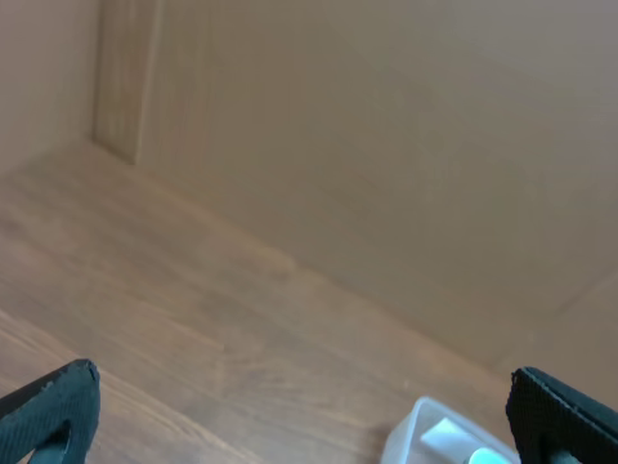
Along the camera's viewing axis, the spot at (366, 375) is 70 cm out.
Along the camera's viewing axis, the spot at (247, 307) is 70 cm out.
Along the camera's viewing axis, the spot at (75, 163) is 77 cm out.
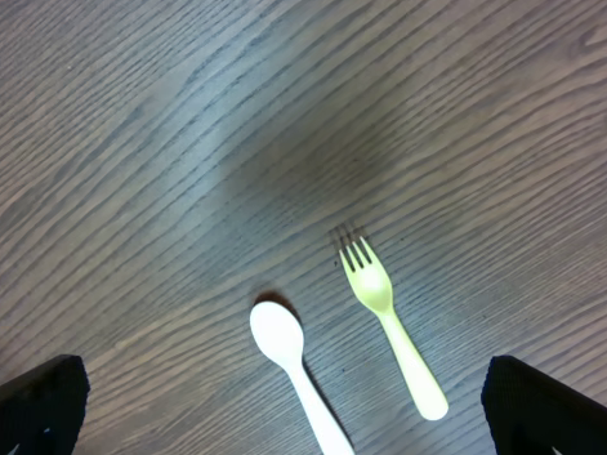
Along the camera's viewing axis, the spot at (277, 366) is 31 cm out.
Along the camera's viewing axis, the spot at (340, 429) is 32 cm out.
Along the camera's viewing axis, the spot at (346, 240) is 28 cm out.
